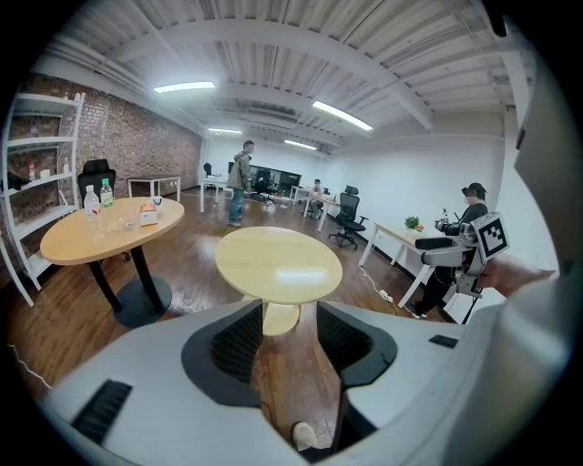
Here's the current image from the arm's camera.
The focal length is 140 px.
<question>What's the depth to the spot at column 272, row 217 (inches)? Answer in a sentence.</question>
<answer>Looking through the camera, the spot at column 272, row 217 is about 138.3in away.</answer>
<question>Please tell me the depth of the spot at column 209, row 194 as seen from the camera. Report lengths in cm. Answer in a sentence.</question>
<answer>From the lens, the spot at column 209, row 194 is about 463.9cm away.</answer>
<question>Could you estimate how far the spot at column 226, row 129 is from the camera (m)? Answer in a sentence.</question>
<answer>Looking through the camera, the spot at column 226, row 129 is about 3.808m away.</answer>
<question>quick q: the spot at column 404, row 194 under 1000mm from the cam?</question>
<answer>no</answer>
